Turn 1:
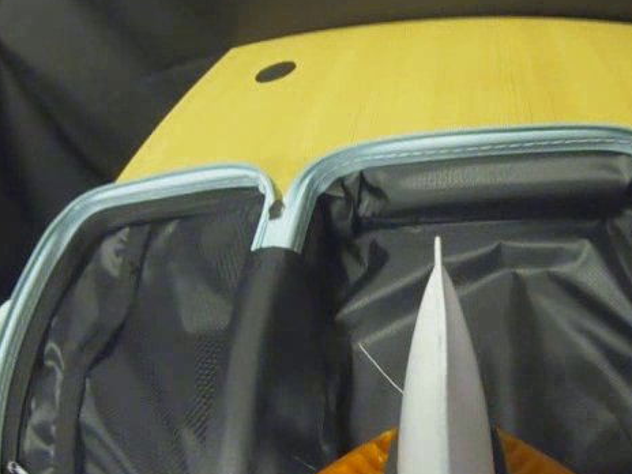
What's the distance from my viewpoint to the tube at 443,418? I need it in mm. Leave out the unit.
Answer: 93
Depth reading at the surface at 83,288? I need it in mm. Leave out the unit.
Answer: 315
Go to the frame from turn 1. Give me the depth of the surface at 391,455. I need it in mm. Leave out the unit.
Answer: 112
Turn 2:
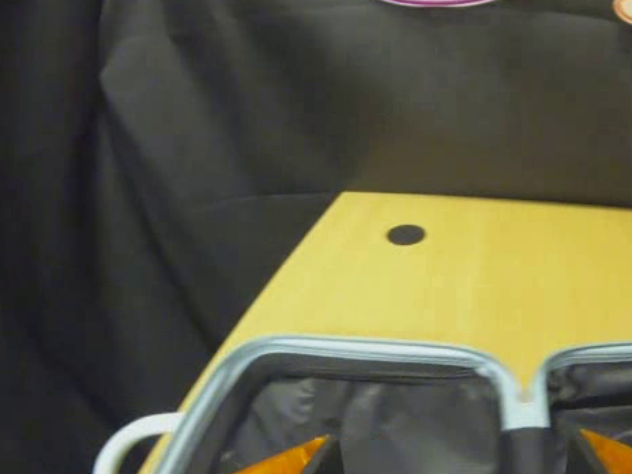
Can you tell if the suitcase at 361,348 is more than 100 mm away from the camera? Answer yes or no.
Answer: yes
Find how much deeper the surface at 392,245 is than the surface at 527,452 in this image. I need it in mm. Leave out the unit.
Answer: 358
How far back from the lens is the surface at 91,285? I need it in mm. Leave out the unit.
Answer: 665
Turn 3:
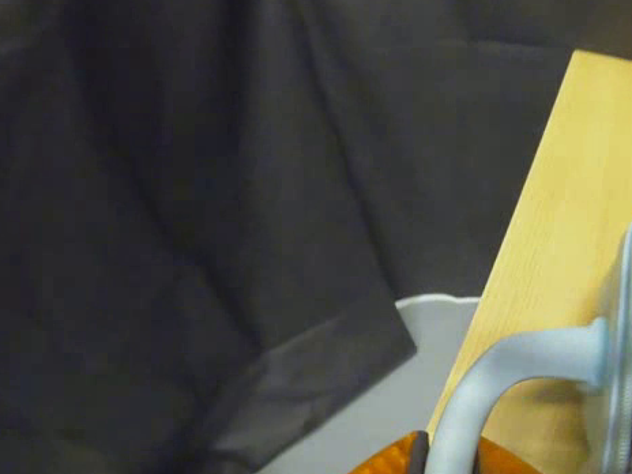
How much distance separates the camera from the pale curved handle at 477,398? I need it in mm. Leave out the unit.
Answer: 119
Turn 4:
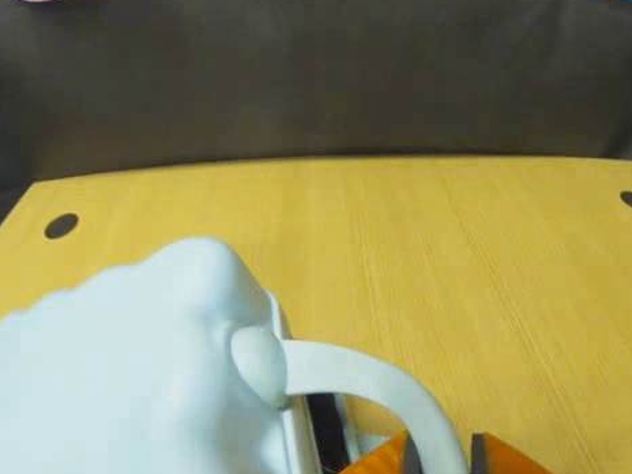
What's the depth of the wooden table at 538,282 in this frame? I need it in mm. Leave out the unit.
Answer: 412
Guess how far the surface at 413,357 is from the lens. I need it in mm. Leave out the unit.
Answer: 355
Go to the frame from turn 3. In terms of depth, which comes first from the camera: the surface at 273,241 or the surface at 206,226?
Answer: surface at 206,226
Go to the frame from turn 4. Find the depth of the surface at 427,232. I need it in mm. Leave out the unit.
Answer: 490
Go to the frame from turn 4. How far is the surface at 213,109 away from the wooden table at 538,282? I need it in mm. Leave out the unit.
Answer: 462
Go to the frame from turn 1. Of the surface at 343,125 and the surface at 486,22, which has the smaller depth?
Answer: surface at 343,125
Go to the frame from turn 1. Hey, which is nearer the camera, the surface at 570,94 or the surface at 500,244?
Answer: surface at 500,244
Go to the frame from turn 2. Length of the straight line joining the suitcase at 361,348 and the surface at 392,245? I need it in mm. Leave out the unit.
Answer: 273
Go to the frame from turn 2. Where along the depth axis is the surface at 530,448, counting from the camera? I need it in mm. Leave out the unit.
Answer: 198
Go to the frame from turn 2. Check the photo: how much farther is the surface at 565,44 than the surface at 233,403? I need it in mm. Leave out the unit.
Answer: 144
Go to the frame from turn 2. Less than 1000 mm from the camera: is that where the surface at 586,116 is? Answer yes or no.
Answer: yes
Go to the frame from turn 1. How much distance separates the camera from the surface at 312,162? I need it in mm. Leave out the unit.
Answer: 257
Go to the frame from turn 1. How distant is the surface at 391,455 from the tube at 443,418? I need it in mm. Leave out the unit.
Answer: 31
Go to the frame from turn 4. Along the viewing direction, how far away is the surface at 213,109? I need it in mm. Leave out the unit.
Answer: 539
